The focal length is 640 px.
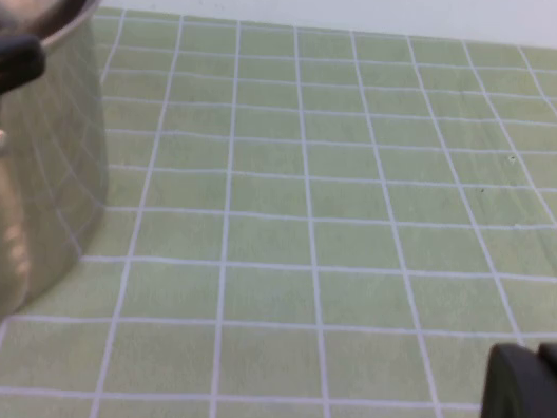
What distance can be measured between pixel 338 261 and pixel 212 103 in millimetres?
170

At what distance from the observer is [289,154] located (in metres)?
0.422

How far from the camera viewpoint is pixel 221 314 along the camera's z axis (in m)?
0.314

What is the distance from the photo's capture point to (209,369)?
289 millimetres

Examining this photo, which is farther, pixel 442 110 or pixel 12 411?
pixel 442 110

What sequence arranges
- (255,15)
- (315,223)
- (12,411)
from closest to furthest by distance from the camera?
1. (12,411)
2. (315,223)
3. (255,15)

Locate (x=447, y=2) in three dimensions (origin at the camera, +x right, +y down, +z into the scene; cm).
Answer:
(14.5, -17.7, 55.6)

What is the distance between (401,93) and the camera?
0.499 meters

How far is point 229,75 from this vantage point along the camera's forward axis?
19.41 inches

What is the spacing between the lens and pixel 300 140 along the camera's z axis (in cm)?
43.7

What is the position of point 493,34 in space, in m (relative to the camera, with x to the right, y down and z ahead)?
(0.190, -0.155, 0.574)

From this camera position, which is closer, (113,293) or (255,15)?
(113,293)

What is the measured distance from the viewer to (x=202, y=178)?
0.394 metres

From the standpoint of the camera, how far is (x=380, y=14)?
56.2 cm

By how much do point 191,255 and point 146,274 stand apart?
2.7 centimetres

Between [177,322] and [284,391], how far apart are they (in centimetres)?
6.2

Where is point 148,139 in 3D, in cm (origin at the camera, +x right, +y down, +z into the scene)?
(-8.5, -4.5, 41.8)

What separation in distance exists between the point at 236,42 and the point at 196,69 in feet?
0.188

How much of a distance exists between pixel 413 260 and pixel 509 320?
0.059 meters

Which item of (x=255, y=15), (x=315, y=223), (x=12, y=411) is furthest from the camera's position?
(x=255, y=15)

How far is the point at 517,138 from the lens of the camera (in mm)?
467

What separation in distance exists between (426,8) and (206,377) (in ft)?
1.322

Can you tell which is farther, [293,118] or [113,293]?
[293,118]
